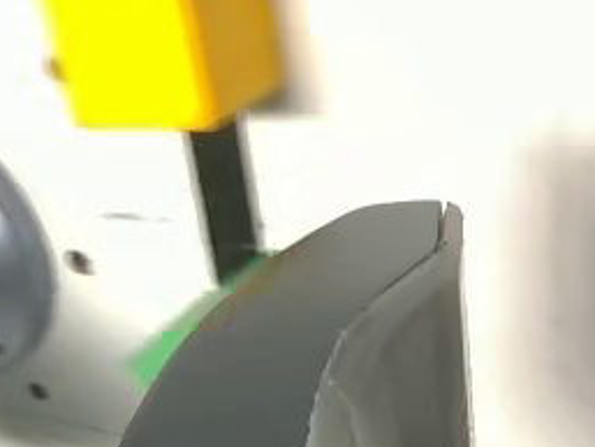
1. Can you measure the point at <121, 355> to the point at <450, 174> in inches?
5.8 inches
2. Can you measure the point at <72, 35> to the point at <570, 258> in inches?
5.3 inches
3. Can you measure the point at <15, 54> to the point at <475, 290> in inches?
6.1 inches
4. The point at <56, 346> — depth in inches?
13.5 inches
